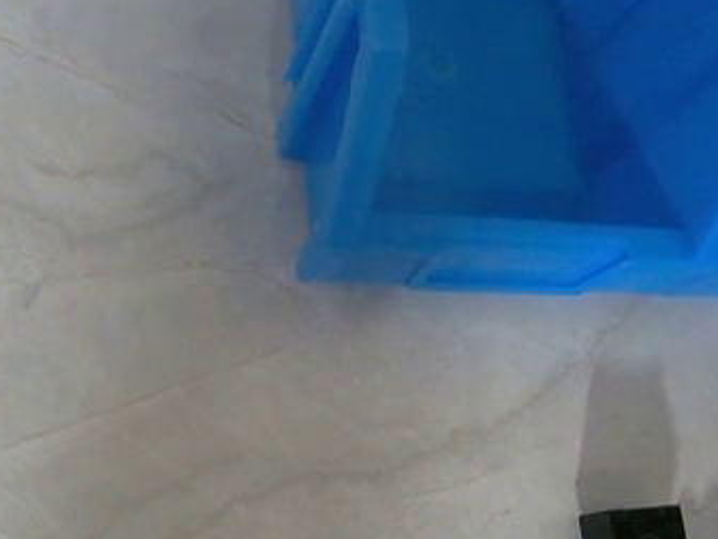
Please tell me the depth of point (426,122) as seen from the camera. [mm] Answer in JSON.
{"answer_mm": 360}
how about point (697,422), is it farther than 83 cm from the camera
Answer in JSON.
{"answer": false}
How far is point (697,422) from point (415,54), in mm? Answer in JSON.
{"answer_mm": 197}
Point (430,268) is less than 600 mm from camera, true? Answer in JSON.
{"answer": true}
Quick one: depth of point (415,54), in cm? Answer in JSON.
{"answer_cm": 37.2}
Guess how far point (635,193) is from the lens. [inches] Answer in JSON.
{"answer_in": 13.6}
